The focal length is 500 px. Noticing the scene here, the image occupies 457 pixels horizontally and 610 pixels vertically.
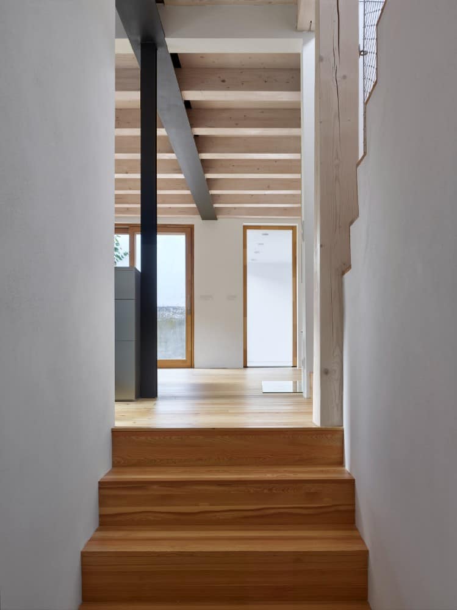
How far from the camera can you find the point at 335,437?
2467mm

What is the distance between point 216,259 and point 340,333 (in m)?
5.62

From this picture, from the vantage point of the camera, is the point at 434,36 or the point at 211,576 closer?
the point at 434,36

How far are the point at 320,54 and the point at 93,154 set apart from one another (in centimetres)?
131

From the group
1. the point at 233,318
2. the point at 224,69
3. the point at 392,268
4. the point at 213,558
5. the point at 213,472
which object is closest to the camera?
the point at 392,268

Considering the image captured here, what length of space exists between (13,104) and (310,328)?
117 inches

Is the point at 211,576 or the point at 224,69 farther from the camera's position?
the point at 224,69

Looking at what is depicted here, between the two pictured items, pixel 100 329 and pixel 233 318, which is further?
pixel 233 318

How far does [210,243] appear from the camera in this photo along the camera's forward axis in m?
8.05

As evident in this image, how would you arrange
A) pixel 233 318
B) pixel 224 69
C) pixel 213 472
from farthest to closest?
pixel 233 318, pixel 224 69, pixel 213 472

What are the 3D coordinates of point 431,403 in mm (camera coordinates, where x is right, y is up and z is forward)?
(525, -255, 1305)

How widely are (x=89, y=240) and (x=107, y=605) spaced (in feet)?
4.70

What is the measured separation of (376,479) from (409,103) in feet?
4.24

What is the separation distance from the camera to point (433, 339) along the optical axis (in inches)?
50.7

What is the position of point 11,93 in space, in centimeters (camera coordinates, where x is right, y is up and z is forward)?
(-58, 56, 134)

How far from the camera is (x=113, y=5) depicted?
2.58 metres

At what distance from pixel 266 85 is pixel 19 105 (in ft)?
11.3

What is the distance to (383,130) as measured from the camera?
5.84 feet

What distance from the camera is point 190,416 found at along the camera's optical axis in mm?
2881

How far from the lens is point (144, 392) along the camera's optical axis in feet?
12.3

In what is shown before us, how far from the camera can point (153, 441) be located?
2475 millimetres

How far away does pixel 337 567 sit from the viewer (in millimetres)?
1972

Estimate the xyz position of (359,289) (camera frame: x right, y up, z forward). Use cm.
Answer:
(56, 7, 215)
